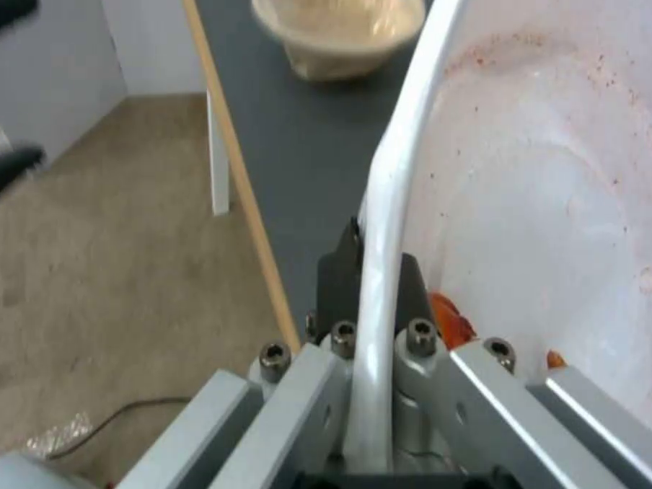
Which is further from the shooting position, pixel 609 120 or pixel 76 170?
pixel 76 170

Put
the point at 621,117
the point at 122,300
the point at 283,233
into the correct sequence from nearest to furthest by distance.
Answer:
the point at 621,117
the point at 283,233
the point at 122,300

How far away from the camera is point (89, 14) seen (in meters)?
1.084

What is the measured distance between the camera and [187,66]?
4.110 ft

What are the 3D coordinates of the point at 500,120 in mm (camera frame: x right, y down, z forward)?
(84, -45, 167)

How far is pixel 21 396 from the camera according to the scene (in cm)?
88.0

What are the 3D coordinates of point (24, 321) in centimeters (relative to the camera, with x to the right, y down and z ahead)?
(-81.9, 15.7, 95.1)

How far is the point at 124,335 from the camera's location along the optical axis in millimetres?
970

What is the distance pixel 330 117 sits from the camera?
447mm

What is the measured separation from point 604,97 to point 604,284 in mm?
68

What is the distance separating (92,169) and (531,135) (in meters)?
1.330

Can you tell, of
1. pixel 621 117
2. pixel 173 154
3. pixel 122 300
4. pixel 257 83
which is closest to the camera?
pixel 621 117

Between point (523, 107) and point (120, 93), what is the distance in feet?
4.745

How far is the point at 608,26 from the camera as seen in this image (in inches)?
6.25

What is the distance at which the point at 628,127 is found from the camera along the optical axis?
166mm

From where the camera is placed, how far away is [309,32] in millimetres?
453

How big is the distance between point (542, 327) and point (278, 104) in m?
0.358

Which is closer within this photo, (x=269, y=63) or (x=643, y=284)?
(x=643, y=284)

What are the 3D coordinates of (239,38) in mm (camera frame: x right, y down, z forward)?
(-119, -211, 479)

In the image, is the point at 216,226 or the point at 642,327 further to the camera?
the point at 216,226

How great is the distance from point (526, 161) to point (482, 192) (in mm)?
25

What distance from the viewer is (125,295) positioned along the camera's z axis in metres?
1.015

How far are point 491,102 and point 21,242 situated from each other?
1.311 m
